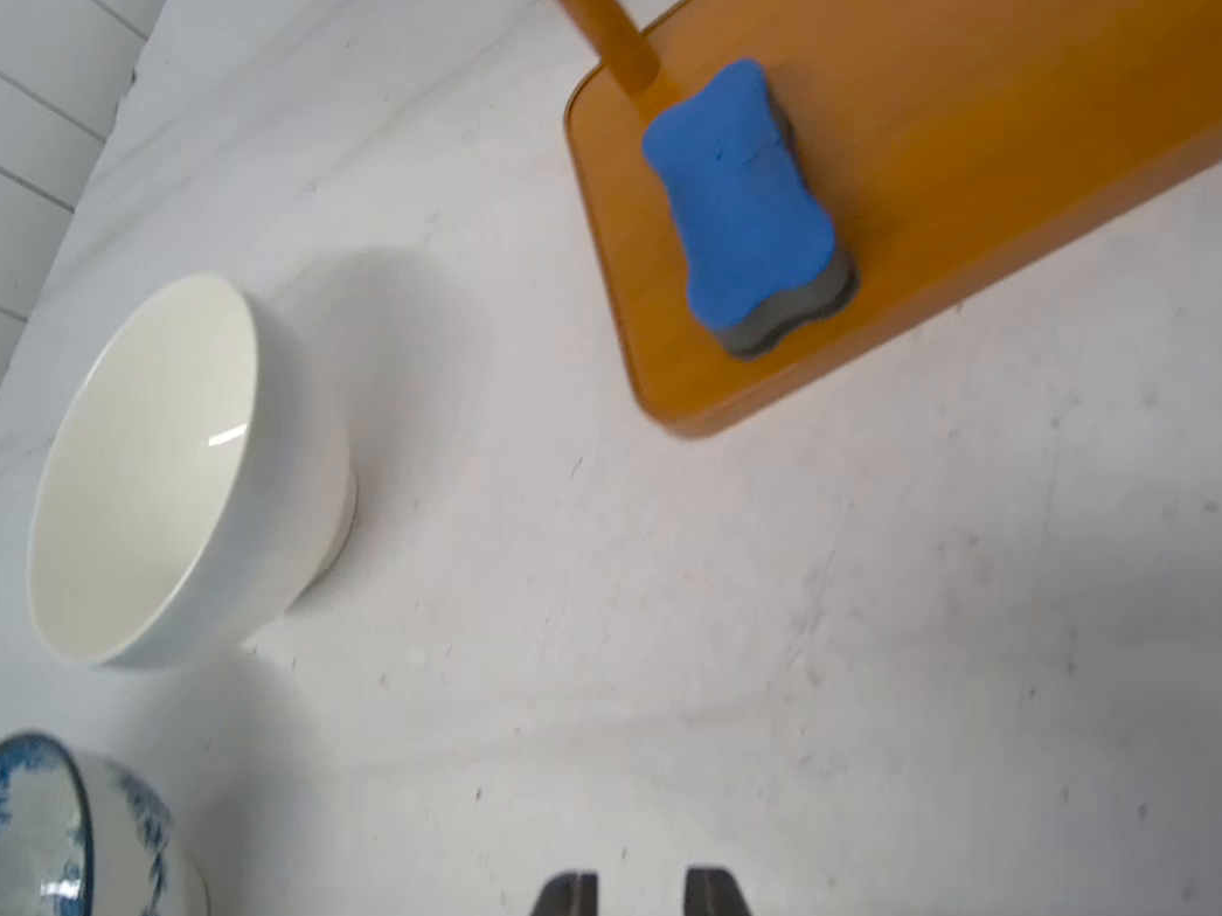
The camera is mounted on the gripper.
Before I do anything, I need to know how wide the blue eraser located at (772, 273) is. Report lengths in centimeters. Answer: 3.2 cm
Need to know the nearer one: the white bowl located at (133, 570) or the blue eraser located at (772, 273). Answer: The blue eraser
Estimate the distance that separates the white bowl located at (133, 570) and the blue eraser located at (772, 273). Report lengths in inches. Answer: 9.7 in
